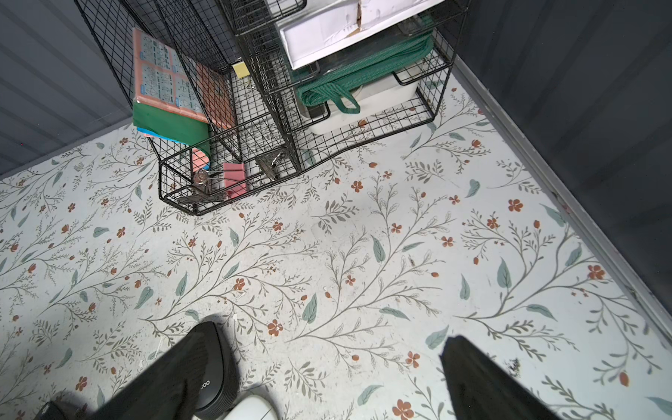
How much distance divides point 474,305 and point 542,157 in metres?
0.26

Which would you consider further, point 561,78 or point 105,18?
point 105,18

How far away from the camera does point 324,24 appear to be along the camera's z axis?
0.24 m

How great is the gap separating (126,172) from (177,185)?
5.30 inches

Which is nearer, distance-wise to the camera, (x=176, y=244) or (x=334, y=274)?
(x=334, y=274)

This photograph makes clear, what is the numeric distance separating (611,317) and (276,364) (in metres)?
0.37

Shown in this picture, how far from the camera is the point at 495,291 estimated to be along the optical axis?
11.69 inches

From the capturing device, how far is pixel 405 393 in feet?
0.90

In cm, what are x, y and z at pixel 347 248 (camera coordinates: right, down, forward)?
(1.4, 4.9, 34.3)

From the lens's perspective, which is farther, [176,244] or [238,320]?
[176,244]

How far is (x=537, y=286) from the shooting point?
0.957 feet

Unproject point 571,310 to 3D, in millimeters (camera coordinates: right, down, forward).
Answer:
(251, 100, 279)

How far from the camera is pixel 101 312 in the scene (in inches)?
14.51

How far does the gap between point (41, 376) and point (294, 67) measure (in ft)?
1.74

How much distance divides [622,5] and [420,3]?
7.32 inches

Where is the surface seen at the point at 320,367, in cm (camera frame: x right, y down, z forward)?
(-1.9, 17.2, 29.7)

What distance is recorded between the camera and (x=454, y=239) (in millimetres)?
325

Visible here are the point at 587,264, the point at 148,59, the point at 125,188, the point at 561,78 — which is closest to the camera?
the point at 587,264

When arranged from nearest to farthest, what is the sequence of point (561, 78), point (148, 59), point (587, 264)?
point (587, 264) → point (561, 78) → point (148, 59)

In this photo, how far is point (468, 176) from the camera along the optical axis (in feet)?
1.15

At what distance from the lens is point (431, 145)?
0.38 m

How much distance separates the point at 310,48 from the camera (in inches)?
10.09

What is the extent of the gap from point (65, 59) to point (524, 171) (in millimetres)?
742
